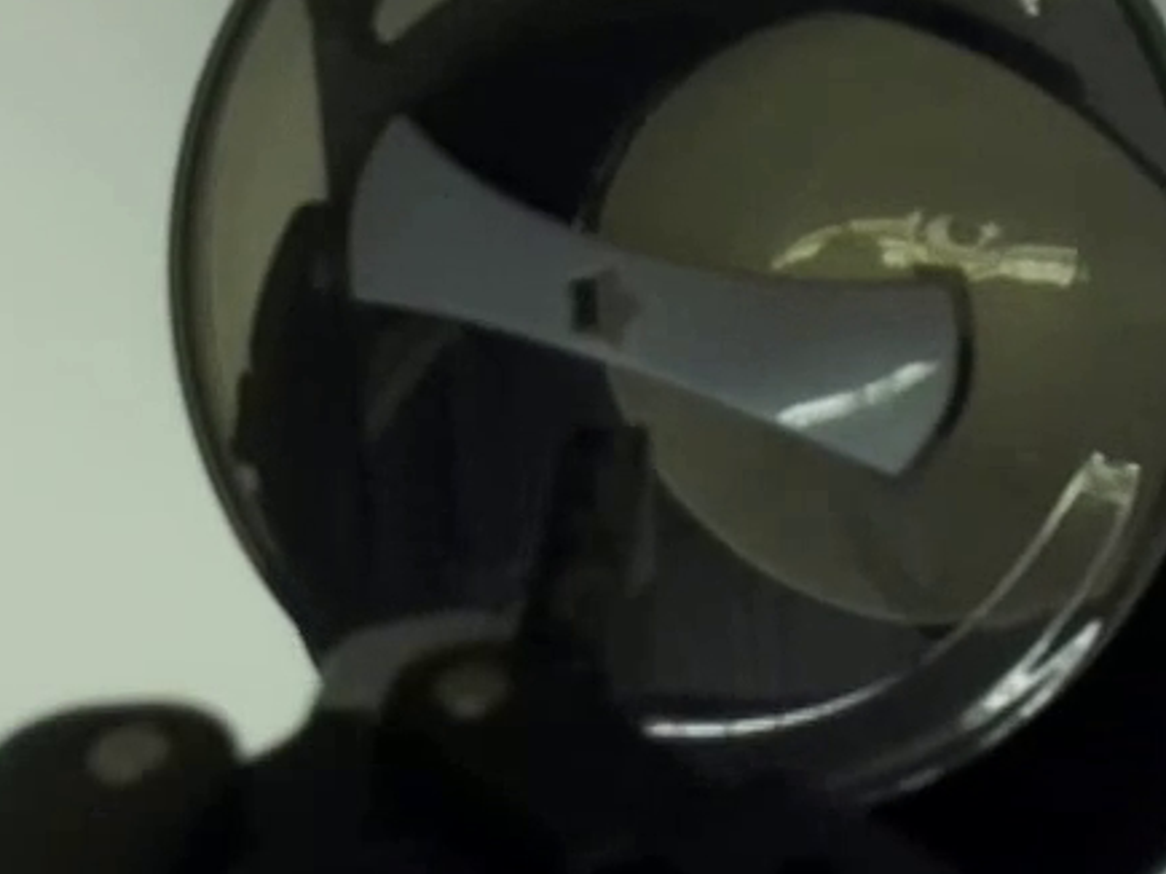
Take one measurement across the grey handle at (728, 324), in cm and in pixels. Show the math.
Real size ≈ 6.4 cm
Endpoints: (351, 207), (955, 394)
Apparent size = √((955 - 351)² + (394 - 207)²) = 632 px
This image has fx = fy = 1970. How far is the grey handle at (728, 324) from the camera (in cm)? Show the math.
Distance = focal length × real size / apparent size = 1970 × 6.4 / 632 = 19.9 cm
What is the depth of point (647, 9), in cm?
19.7
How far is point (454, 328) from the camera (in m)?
0.20
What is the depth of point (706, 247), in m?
0.20
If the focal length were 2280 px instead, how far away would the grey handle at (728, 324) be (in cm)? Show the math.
Distance = focal length × real size / apparent size = 2280 × 6.4 / 632 = 23.1 cm
